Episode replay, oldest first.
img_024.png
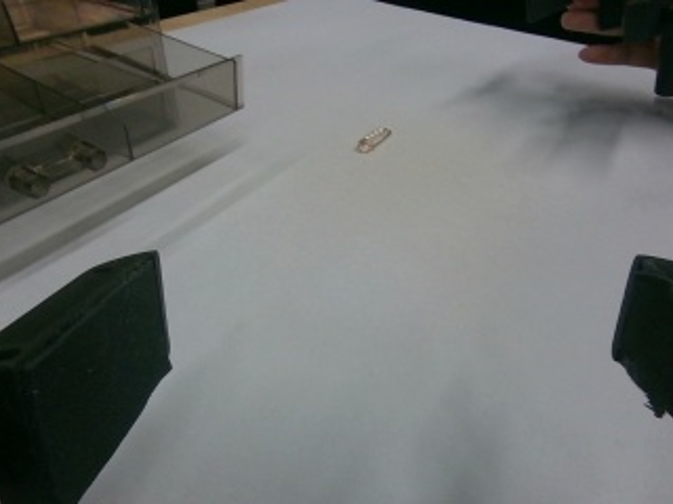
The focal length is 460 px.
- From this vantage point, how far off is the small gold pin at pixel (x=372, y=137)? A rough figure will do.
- 315 millimetres.
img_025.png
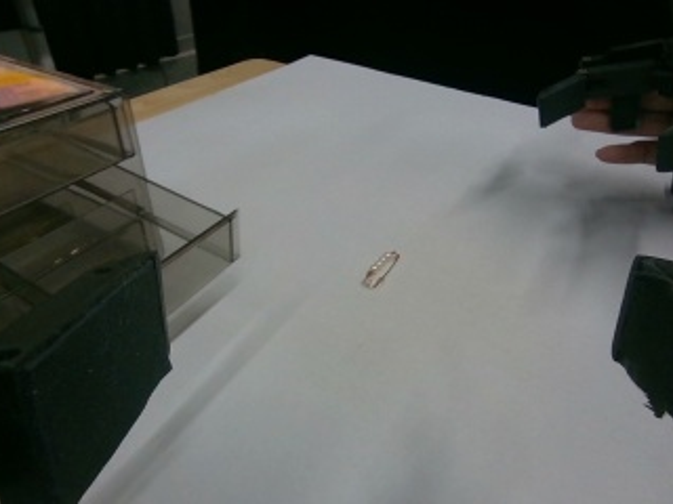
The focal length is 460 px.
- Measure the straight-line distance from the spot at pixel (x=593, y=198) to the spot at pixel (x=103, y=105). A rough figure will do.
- 361 millimetres.
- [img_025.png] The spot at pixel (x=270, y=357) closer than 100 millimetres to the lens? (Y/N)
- N.
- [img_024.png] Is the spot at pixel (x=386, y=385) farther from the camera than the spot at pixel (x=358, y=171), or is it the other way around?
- The spot at pixel (x=358, y=171).
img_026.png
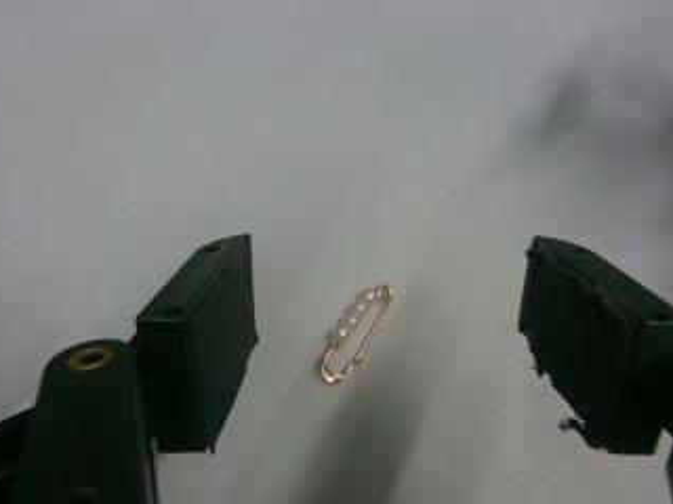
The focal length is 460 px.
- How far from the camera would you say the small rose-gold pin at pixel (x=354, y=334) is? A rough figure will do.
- 140 millimetres.
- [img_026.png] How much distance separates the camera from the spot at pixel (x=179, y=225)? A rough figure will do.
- 155 millimetres.
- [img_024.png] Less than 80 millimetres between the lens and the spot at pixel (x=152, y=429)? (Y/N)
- N.
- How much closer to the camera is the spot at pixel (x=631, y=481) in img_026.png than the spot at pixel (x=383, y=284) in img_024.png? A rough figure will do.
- 83 millimetres.
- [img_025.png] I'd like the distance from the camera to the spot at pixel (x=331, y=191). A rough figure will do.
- 354 millimetres.
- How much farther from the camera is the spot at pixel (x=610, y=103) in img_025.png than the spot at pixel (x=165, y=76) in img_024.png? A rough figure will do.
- 47 millimetres.
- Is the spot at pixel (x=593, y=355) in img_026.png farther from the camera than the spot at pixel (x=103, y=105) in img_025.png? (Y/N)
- N.
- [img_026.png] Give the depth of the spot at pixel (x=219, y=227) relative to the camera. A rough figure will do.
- 157 millimetres.
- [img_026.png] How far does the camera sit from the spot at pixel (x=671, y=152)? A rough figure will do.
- 219 millimetres.
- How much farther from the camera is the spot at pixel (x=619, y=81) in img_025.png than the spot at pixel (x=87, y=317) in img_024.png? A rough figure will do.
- 237 millimetres.
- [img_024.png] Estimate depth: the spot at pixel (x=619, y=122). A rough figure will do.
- 363 millimetres.
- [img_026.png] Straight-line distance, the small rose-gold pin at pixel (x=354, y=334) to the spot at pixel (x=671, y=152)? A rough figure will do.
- 193 millimetres.
